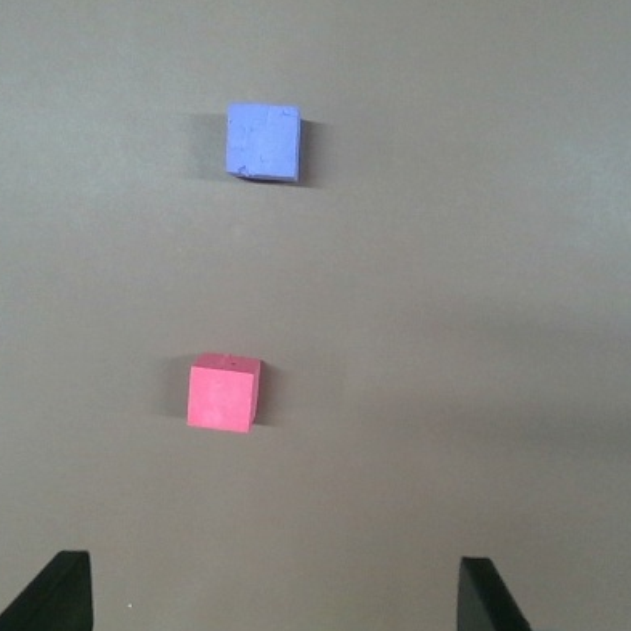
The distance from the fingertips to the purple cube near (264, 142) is 44.9 cm.
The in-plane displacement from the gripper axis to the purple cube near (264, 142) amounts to 3.4 cm left and 21.4 cm up.
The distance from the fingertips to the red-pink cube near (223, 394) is 42.6 cm.
